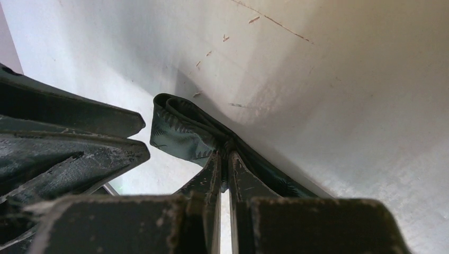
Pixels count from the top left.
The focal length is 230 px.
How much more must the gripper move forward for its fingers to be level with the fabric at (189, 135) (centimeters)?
0.7 centimetres
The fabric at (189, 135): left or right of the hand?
left
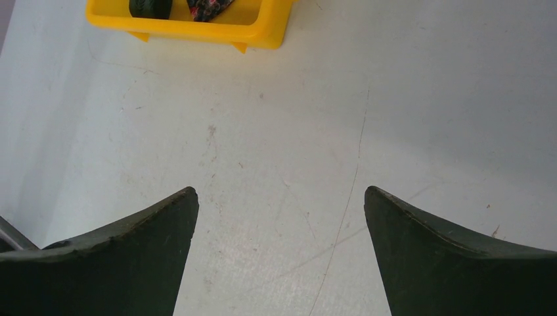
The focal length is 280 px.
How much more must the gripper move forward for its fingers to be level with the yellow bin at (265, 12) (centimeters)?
16.8 centimetres
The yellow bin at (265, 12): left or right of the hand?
left
